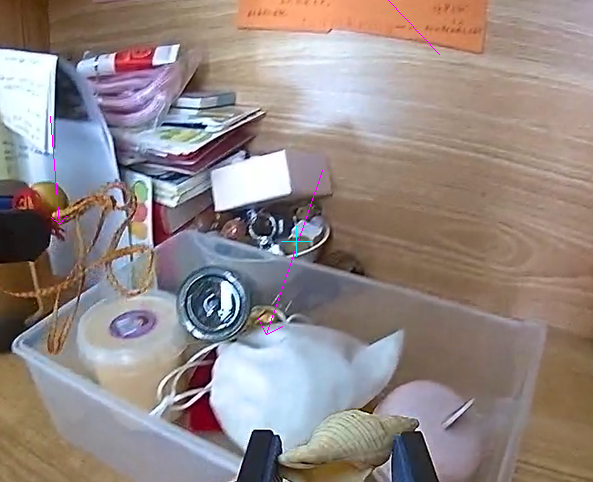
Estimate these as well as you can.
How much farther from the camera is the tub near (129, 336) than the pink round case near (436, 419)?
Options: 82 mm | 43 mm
43 mm
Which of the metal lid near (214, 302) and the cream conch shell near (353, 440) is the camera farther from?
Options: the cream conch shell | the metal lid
the metal lid
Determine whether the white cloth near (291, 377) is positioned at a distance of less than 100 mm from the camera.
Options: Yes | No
No
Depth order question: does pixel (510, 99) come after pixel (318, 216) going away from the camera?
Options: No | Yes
No
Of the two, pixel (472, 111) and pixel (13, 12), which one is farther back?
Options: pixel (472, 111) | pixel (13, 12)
pixel (13, 12)
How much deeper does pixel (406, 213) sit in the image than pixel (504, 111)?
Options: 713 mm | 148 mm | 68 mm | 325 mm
68 mm
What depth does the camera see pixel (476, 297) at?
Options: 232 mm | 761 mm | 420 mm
420 mm
